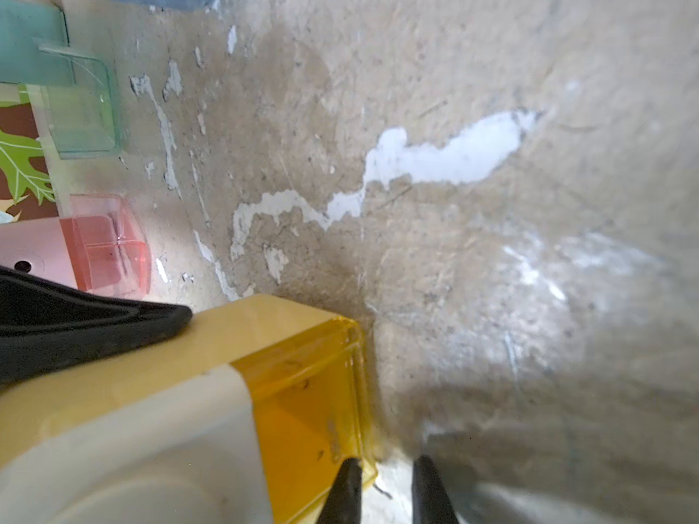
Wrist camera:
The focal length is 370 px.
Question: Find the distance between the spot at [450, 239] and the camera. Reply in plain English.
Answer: From where the picture was taken, the spot at [450, 239] is about 7.7 cm away.

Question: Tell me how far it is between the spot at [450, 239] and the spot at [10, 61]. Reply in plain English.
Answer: Straight-line distance, the spot at [450, 239] to the spot at [10, 61]: 34.7 cm.

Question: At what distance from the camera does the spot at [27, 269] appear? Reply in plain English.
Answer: Along the camera's viewing axis, the spot at [27, 269] is 27.3 cm out.

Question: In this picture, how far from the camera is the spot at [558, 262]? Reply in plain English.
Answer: From the viewpoint of this photo, the spot at [558, 262] is 6.1 cm away.

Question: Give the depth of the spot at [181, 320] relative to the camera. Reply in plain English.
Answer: The camera sees the spot at [181, 320] at a depth of 11.1 cm.

